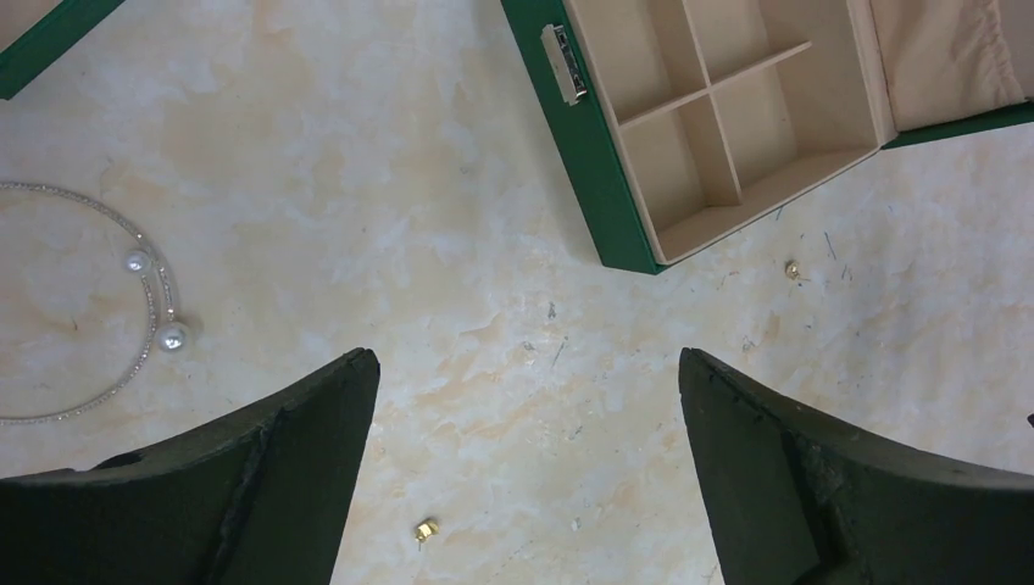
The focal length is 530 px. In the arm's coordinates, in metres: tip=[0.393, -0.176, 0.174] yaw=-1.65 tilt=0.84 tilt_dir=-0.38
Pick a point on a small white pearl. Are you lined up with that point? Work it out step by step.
Small white pearl: pixel (173, 334)
Where the gripper would land, going straight down: (437, 306)
Gap right in the image ≈ -0.128 m
Gap up in the image ≈ -0.008 m
Image right, in the arm's axes = (cos(yaw), sin(yaw)) = (cos(-1.65), sin(-1.65)) = (-0.079, -0.997)
Image up, in the arm's axes = (-sin(yaw), cos(yaw)) = (0.997, -0.079)
Move = gap right × image right + gap up × image up = -0.128 × (-0.079, -0.997) + (-0.008) × (0.997, -0.079) = (0.002, 0.128) m
New position = tip + move = (0.393, -0.176) + (0.002, 0.128) = (0.395, -0.048) m
Distance to move = √(0.002² + 0.128²) = 0.128 m
Lined up (within 0.02 m)? 0.128 ≥ 0.02, so no
